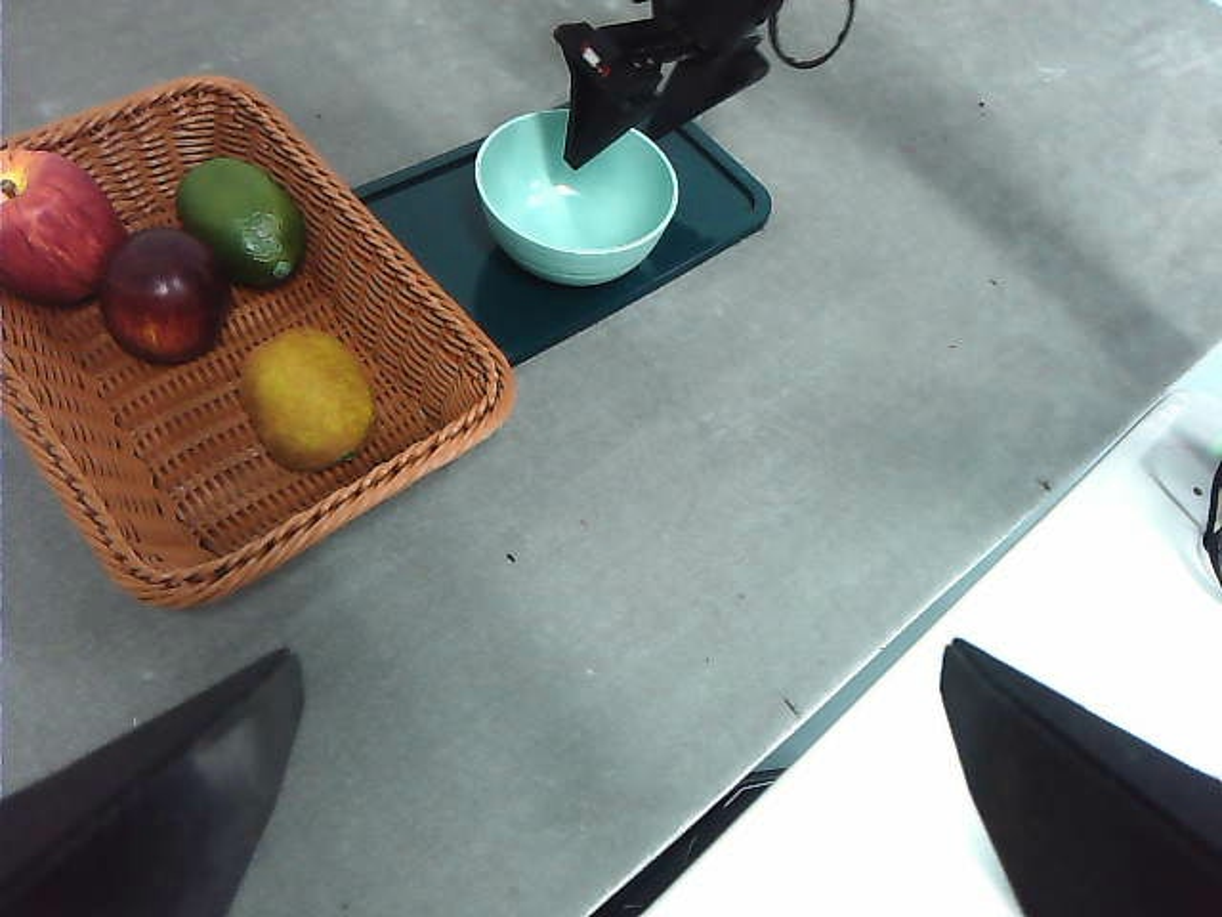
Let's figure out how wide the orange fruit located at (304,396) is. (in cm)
about 5.8 cm
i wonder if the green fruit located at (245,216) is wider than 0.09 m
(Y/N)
N
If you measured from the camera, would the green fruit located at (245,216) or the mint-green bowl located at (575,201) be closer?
the green fruit
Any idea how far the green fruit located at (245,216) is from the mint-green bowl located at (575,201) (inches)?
about 8.0 in
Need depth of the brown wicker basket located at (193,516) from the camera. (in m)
about 0.423 m
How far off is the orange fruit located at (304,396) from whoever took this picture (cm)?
about 41.1 cm
